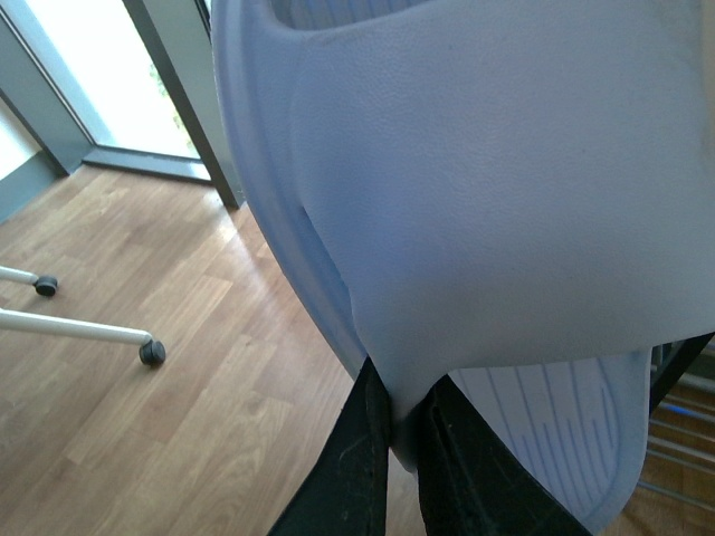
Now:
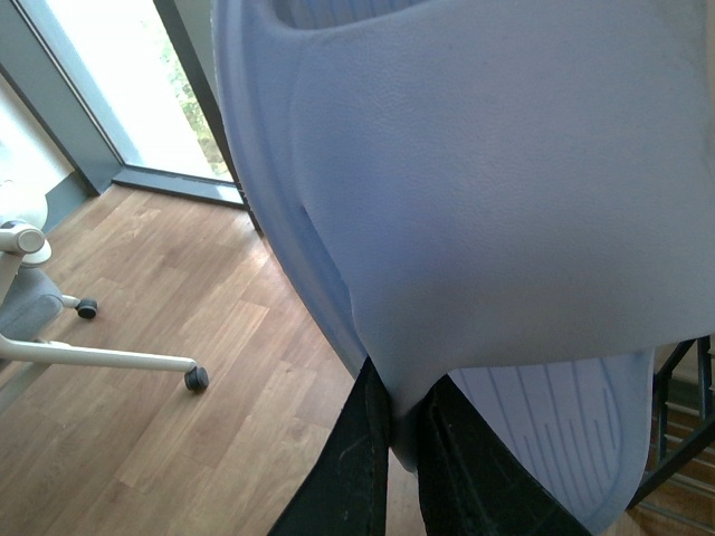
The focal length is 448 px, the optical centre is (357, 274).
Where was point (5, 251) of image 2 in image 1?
out of view
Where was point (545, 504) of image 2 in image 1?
on the gripper
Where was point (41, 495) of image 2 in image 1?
out of view
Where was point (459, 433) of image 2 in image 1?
on the gripper
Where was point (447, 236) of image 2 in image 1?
moved
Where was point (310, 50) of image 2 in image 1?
moved
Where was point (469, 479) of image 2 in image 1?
on the gripper
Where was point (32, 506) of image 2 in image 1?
out of view
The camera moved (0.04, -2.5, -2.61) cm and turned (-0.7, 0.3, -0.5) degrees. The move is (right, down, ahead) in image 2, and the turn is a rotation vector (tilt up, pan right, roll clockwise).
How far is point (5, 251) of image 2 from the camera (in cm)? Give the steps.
Match in image 1: out of view, so can't triangulate
Depth by eye ≈ 67.6 cm
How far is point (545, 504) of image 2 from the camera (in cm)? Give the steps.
Match in image 1: it moves with the camera, so can't triangulate
Depth by eye ≈ 5.8 cm
